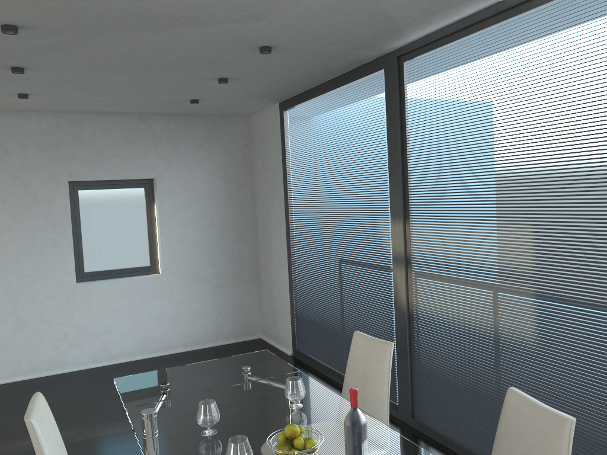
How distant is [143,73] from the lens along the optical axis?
13.0 ft

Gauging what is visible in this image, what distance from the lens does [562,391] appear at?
2.66 m

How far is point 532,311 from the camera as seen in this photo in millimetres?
2784

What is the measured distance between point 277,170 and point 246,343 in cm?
210

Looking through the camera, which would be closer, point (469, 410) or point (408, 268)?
point (469, 410)

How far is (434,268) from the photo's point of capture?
137 inches

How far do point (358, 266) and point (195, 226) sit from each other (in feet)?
8.10

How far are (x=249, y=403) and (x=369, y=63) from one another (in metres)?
2.65

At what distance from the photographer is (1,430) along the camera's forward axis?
162 inches

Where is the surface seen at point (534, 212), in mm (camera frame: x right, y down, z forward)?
(1213, -76, 2762)

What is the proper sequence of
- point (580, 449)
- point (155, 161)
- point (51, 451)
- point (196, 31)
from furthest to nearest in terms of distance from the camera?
point (155, 161) → point (196, 31) → point (580, 449) → point (51, 451)

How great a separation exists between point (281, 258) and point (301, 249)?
0.54 metres

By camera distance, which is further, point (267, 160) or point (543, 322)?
point (267, 160)

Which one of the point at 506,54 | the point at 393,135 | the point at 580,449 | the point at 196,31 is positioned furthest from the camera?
the point at 393,135

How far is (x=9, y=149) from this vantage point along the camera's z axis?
17.2 ft

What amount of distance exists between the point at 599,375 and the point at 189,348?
14.9 ft

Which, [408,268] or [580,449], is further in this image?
[408,268]

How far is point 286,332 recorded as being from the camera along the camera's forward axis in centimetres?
580

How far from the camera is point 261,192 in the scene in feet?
20.1

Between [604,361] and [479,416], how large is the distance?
979mm

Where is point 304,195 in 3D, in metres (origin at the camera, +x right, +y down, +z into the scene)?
(0.01, -0.31, 5.15)

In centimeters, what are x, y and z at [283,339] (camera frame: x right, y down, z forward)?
(-23, 126, 589)

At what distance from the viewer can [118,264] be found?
19.4ft
